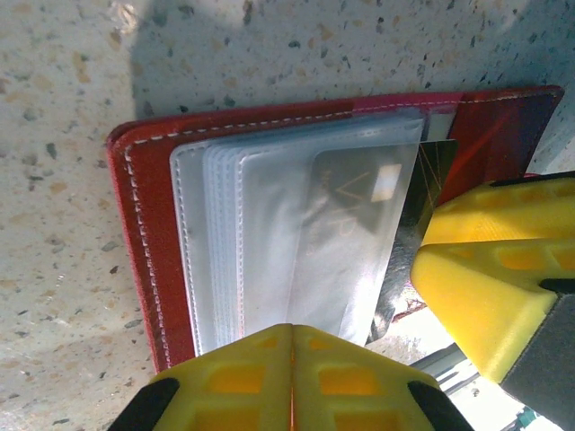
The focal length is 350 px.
Of the dark credit card @ (435, 175) and the point at (380, 49), the one nearer the lens is the point at (380, 49).
Depth-wise, of the point at (207, 177) and the point at (552, 242), the nearer is the point at (207, 177).
A string stretched from the point at (201, 392) to the dark credit card @ (435, 175) would measure 90 millimetres.
The distance between the camera and the point at (201, 392) comes out to 60 millimetres.
Seen from the camera, the point at (520, 130) lies at a depth of 134 millimetres.
The z-distance from the camera to the point at (381, 85) is 95 millimetres.
The distance between the camera and the point at (376, 116) comes out to 93 millimetres.
